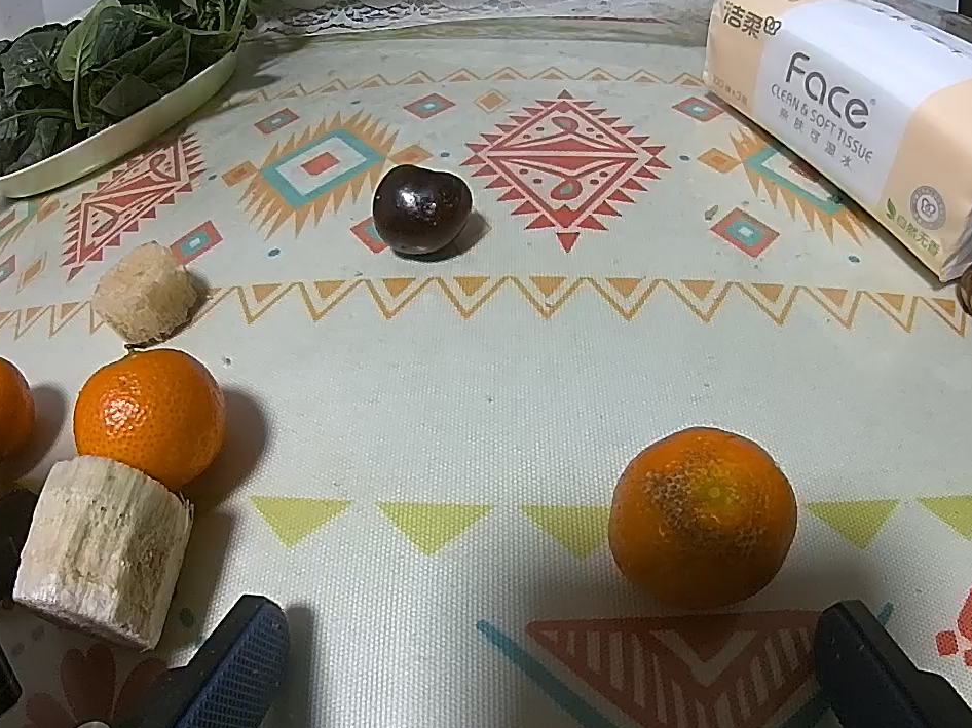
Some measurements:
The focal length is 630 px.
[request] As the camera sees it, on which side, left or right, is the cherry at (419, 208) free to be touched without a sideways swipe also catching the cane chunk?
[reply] right
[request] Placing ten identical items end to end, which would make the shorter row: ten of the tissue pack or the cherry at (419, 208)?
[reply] the cherry
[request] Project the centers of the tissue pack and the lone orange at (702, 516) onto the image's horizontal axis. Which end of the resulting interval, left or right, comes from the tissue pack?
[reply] right
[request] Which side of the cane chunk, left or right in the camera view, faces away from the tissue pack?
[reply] left
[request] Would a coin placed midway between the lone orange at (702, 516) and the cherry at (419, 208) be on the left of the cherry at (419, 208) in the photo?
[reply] no
